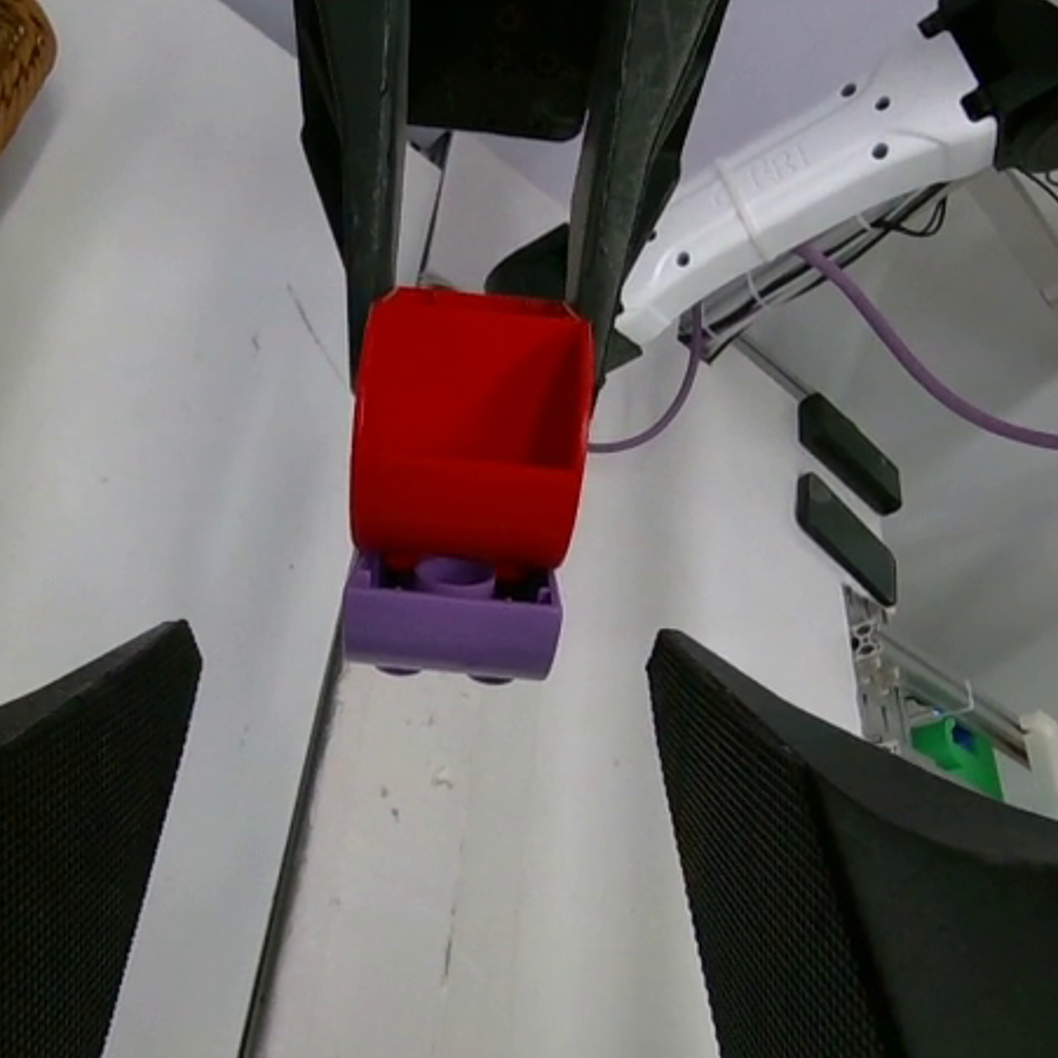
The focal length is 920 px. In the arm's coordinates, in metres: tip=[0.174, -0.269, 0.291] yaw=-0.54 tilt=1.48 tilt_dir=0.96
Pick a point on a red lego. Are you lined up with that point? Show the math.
Red lego: pixel (470, 425)
Where the gripper would land if it went straight down: (417, 645)
Error right in the image ~ -0.016 m (measured in the arm's xy plane; from this camera angle, the point appears right of the landing spot)
Error up in the image ~ 0.015 m
Image right, in the arm's axes = (cos(yaw), sin(yaw)) = (cos(-0.54), sin(-0.54)) = (0.858, -0.514)
Image up, in the arm's axes = (-sin(yaw), cos(yaw)) = (0.514, 0.858)
Move = error right * image right + error up * image up = -0.016 * (0.858, -0.514) + 0.015 * (0.514, 0.858) = (-0.006, 0.021) m
Target = tip + move = (0.174, -0.269) + (-0.006, 0.021) = (0.168, -0.248) m
Length of the move = sqrt((-0.006)**2 + 0.021**2) = 0.022 m
Lined up (within 0.02 m)? 0.022 >= 0.02, so no
